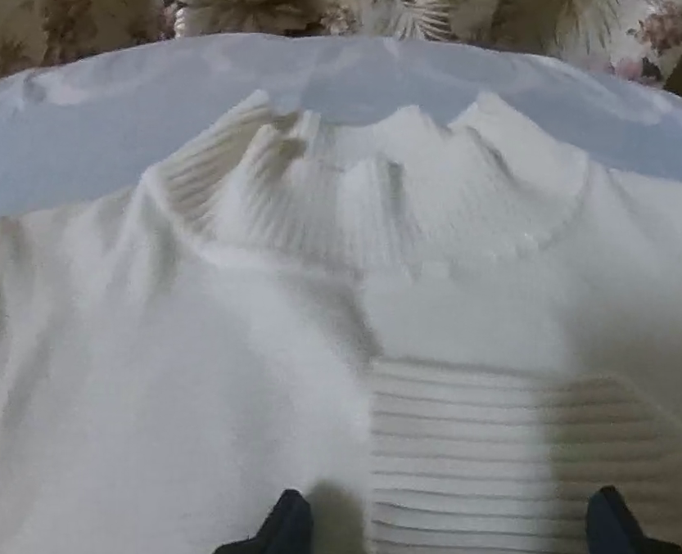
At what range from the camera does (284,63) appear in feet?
0.829

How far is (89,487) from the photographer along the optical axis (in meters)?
0.116

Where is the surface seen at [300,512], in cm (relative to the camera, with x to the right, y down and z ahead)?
(-1.1, 5.2, 10.5)

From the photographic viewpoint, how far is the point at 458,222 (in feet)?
0.583

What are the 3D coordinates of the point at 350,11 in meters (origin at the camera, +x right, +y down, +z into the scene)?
(-0.004, -0.275, 0.469)

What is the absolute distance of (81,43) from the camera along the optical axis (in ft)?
1.498

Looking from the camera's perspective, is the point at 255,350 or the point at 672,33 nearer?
the point at 255,350

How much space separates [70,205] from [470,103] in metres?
0.189

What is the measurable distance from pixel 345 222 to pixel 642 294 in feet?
0.375

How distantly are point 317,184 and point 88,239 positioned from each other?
86 mm

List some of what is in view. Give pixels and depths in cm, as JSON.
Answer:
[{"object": "white knit sweater", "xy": [135, 347], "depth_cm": 14.3}]

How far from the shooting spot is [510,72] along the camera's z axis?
10.61 inches

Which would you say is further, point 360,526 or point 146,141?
point 146,141

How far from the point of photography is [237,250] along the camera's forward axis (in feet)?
0.540

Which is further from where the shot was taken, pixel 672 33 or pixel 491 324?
pixel 672 33

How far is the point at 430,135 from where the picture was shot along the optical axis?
7.81 inches

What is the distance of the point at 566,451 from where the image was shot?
4.72 inches

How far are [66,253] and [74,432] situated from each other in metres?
0.066
